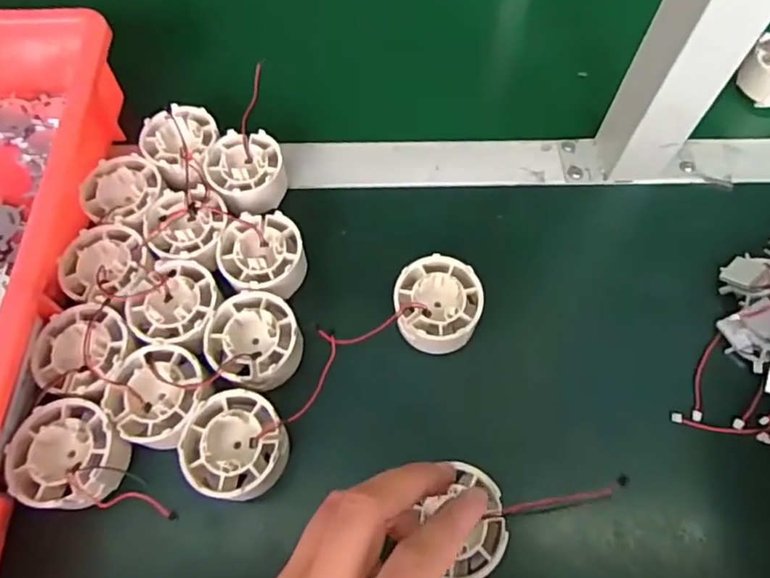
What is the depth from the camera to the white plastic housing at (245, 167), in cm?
40.6
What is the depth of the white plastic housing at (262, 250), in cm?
37.8
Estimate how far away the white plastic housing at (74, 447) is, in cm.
31.4
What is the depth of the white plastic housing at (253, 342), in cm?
34.3
